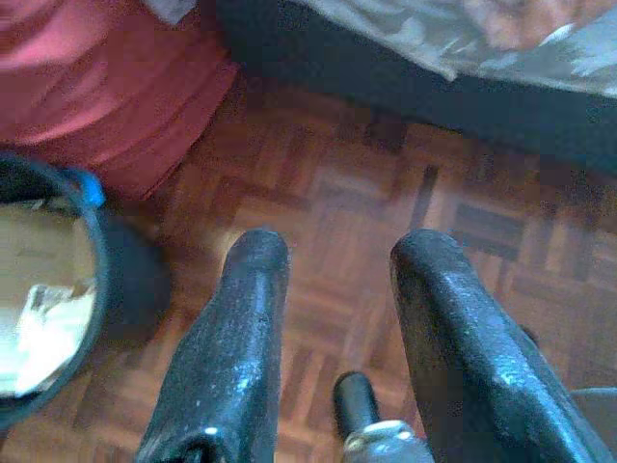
foreground pick, the spot at pixel x=415, y=55 vs the spot at pixel x=226, y=287 = spot at pixel x=226, y=287
distant one of the spot at pixel x=157, y=178, the bin at x=58, y=300 = spot at pixel x=157, y=178
the spot at pixel x=363, y=222 camera depth (cm) = 68.2
real distance the spot at pixel x=126, y=114 to the bin at x=58, y=300 (cm) = 25.0
greater camera distance (the spot at pixel x=47, y=146, the spot at pixel x=410, y=320) = spot at pixel x=47, y=146
depth to the spot at pixel x=126, y=114 (cm) = 46.9
est. distance the spot at pixel x=363, y=222 to the spot at pixel x=157, y=178 (cm) = 35.8
